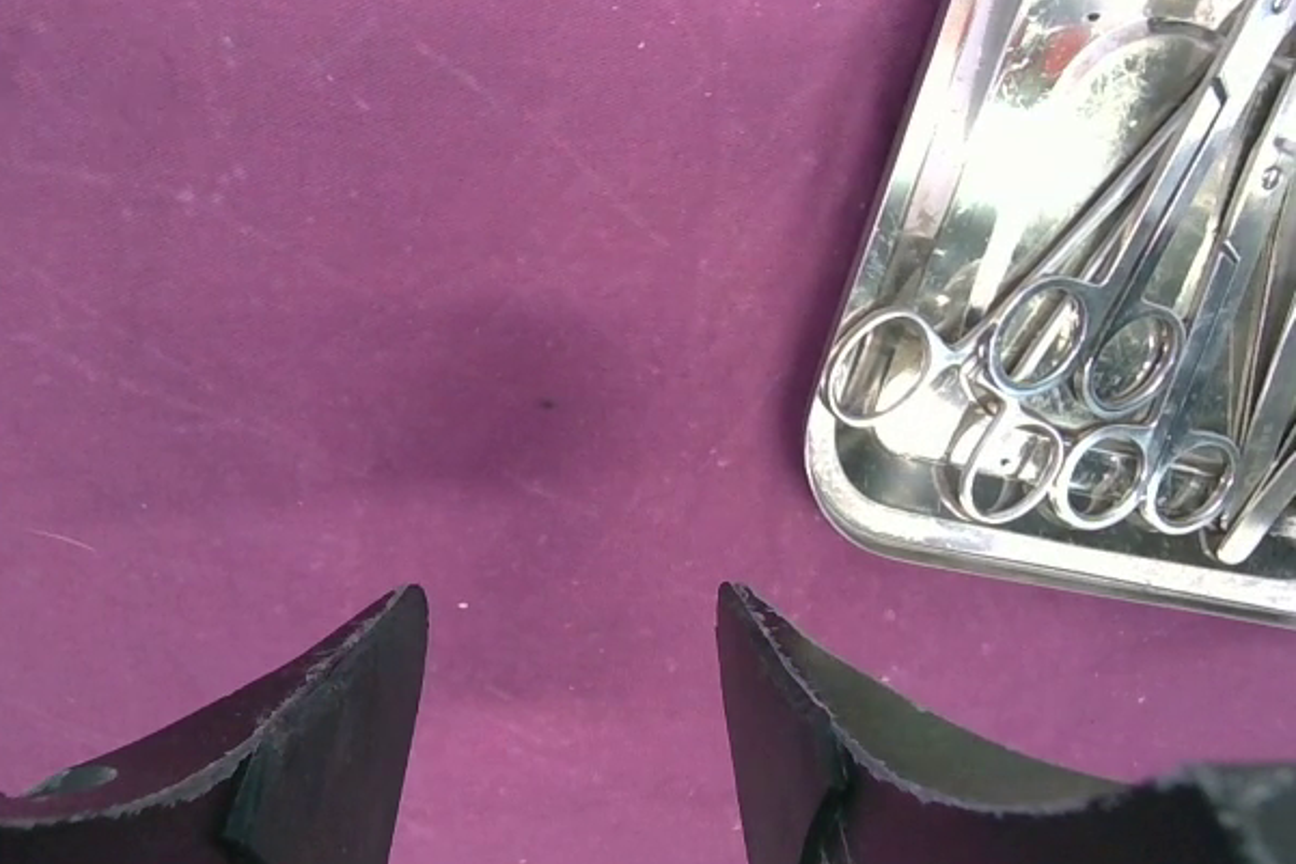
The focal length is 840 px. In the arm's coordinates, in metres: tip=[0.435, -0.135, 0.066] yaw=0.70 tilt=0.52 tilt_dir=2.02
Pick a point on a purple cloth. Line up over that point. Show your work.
Purple cloth: at (363, 263)
Spot straight below the gripper: (552, 492)
Offset right in the image ≈ -0.037 m
Offset up in the image ≈ 0.052 m
Image right, in the arm's axes = (cos(yaw), sin(yaw)) = (cos(0.70), sin(0.70)) = (0.765, 0.644)
Image up, in the arm's axes = (-sin(yaw), cos(yaw)) = (-0.644, 0.765)
Move = offset right × image right + offset up × image up = -0.037 × (0.765, 0.644) + 0.052 × (-0.644, 0.765) = (-0.062, 0.016) m
New position = tip + move = (0.435, -0.135) + (-0.062, 0.016) = (0.373, -0.119) m
Distance to move = √((-0.062)² + 0.016²) = 0.064 m
Lined up to begin with (within 0.02 m)? 0.064 ≥ 0.02, so no
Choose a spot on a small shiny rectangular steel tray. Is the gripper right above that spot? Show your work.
Small shiny rectangular steel tray: at (1072, 33)
Spot straight below the gripper: (552, 492)
Offset right in the image ≈ 0.109 m
Offset up in the image ≈ 0.098 m
Image right, in the arm's axes = (cos(yaw), sin(yaw)) = (cos(0.70), sin(0.70)) = (0.765, 0.644)
Image up, in the arm's axes = (-sin(yaw), cos(yaw)) = (-0.644, 0.765)
Move = offset right × image right + offset up × image up = 0.109 × (0.765, 0.644) + 0.098 × (-0.644, 0.765) = (0.020, 0.145) m
New position = tip + move = (0.435, -0.135) + (0.020, 0.145) = (0.455, 0.010) m
Distance to move = √(0.020² + 0.145²) = 0.146 m
Lined up (within 0.02 m)? 0.146 ≥ 0.02, so no
